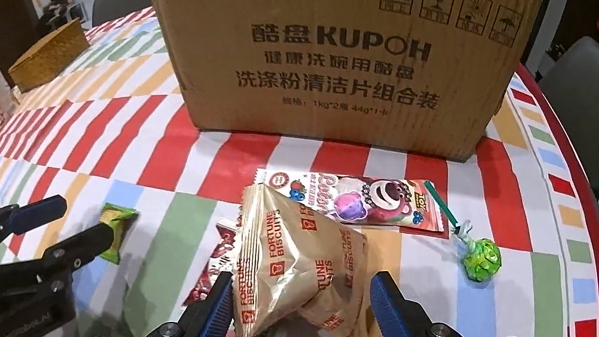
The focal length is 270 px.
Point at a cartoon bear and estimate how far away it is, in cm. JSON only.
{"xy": [358, 203], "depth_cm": 16.6}
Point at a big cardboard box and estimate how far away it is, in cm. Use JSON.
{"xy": [336, 44], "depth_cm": 13.4}
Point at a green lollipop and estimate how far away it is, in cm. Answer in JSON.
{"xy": [482, 259], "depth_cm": 13.2}
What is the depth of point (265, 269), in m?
0.10
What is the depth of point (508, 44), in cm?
10.1
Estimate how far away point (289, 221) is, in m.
0.11
